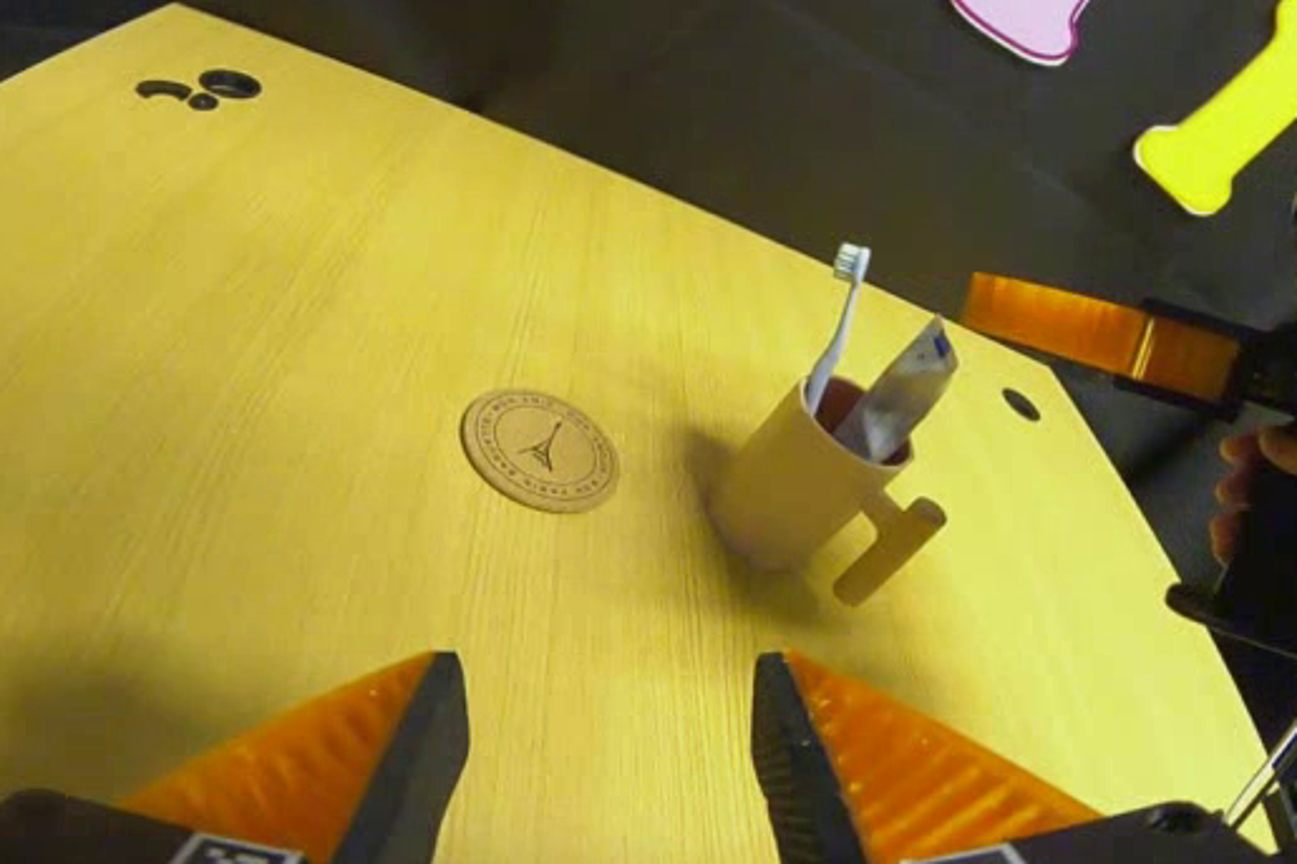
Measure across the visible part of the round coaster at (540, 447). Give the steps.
Physical span ≈ 9.2 cm
Opposite edges: (463, 413), (612, 487)
Span in pixels = sqrt((612 - 463)^2 + (487 - 413)^2) = 166 px
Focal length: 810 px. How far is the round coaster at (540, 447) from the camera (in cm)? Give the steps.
Distance from the camera = focal length * physical span / span in pixels = 810 * 9.2 / 166 = 44.9 cm
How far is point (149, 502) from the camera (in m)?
0.28
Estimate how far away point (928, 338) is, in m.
0.39
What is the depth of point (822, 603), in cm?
41.8
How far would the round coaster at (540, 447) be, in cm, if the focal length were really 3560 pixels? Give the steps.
Distance from the camera = focal length * physical span / span in pixels = 3560 * 9.2 / 166 = 197.3 cm
